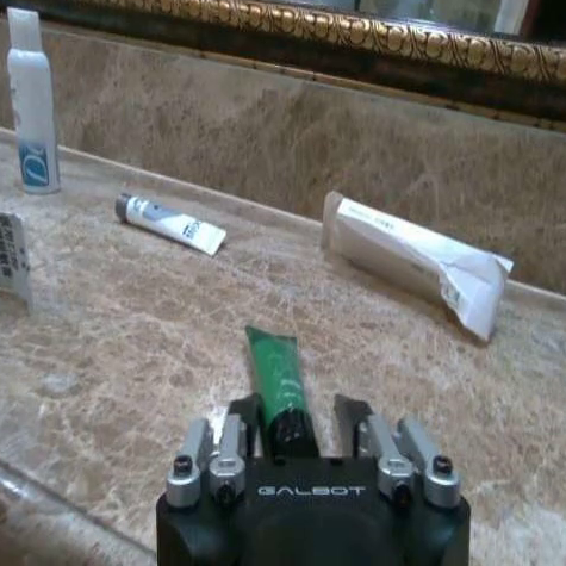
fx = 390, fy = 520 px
[INFO] nearer the camera, the green tube seen at [279, 380] or the small white tube seen at [172, 222]: The green tube.
[INFO] the white packet z distance from camera: 35 cm.
[INFO] the small white tube seen at [172, 222] tip-to-tip length: 12 cm.
[INFO] camera range to the blue-capped bottle: 41 cm.
